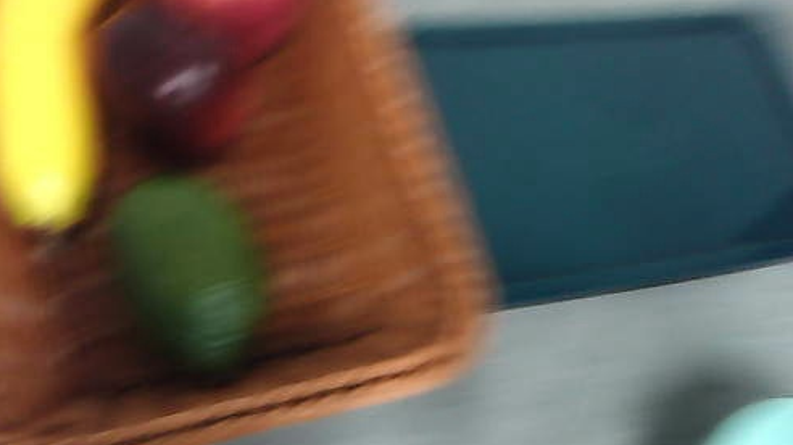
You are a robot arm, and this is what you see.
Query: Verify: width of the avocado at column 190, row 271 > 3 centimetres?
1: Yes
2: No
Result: 1
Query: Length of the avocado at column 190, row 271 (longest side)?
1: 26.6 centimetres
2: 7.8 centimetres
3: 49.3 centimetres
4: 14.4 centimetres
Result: 2
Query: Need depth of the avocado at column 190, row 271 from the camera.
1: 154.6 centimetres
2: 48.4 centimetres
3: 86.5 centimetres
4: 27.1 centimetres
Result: 4
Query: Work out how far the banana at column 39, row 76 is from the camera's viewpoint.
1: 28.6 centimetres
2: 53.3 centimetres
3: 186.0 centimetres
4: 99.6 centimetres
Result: 1
